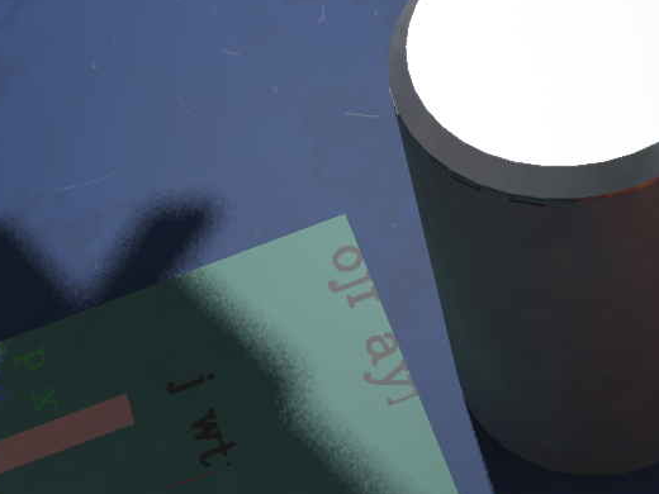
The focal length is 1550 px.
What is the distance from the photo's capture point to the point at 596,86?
0.885ft

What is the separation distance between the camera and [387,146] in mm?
424

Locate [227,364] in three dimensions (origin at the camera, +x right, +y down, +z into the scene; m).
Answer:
(-0.025, 0.029, 0.381)

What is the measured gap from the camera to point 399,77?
281 mm

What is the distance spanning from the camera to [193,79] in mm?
450

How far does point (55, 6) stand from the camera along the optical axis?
476 mm

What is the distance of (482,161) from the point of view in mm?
267

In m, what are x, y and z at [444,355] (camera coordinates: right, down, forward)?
(0.029, 0.027, 0.386)

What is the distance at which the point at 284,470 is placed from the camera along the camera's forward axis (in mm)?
362

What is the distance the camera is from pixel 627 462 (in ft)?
1.15

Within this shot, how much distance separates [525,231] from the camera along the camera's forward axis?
0.28 metres
